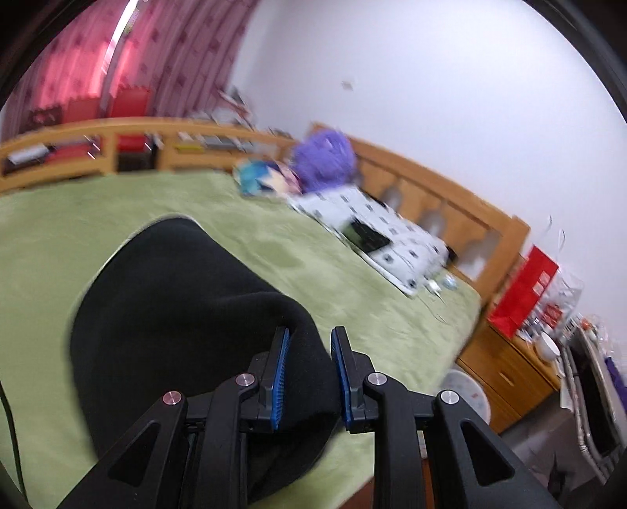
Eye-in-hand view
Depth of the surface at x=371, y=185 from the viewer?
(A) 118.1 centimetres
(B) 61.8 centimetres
(A) 118.1 centimetres
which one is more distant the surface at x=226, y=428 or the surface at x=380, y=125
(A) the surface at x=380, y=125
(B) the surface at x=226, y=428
(A) the surface at x=380, y=125
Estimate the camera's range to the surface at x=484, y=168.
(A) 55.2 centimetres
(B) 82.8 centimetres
(B) 82.8 centimetres
